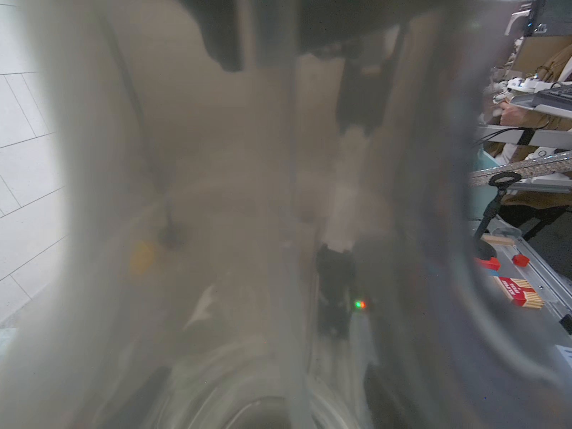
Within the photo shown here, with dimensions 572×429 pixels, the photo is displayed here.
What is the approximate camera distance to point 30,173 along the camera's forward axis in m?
0.541

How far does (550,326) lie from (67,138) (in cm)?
113.2

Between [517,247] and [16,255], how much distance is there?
4.299 feet

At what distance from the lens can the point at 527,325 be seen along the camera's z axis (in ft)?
1.726

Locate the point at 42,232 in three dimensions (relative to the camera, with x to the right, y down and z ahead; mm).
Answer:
(-639, 44, 578)

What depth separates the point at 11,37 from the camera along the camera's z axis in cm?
49.1

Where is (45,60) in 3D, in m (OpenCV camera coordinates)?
(-0.538, -0.324, 0.510)

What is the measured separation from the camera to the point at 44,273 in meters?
0.589

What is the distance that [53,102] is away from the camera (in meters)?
0.542

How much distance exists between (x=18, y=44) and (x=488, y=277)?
1.194 meters

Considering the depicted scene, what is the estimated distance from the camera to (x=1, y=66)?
477 millimetres

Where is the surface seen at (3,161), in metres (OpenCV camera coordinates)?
(-0.630, -0.112, 0.492)

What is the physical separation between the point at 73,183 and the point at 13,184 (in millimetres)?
110

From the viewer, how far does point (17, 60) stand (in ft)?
1.646

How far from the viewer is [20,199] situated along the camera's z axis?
52.7cm

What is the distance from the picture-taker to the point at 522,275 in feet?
2.082
